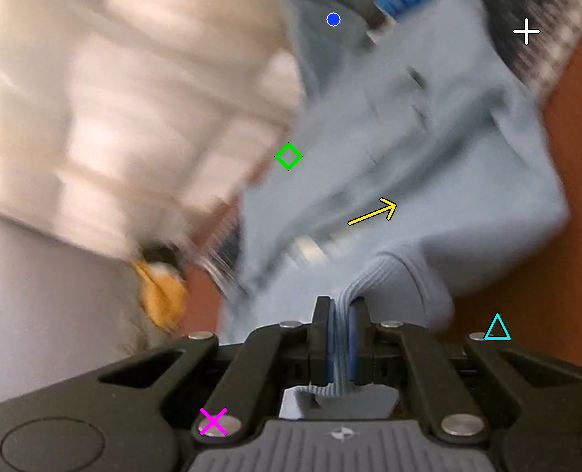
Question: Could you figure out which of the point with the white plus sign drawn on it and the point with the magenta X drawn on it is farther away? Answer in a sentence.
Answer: That would be the point with the white plus sign drawn on it.

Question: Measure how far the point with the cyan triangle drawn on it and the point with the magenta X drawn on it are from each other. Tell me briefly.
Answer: ~24.3 centimeters

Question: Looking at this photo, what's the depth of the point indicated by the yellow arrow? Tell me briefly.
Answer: Close to 36.6 centimeters.

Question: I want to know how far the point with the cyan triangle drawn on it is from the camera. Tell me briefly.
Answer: Close to 24.8 centimeters.

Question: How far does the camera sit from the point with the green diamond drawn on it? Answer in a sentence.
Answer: I'd say 65.9 centimeters.

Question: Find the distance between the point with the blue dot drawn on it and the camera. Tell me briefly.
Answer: Looks like 57.7 centimeters.

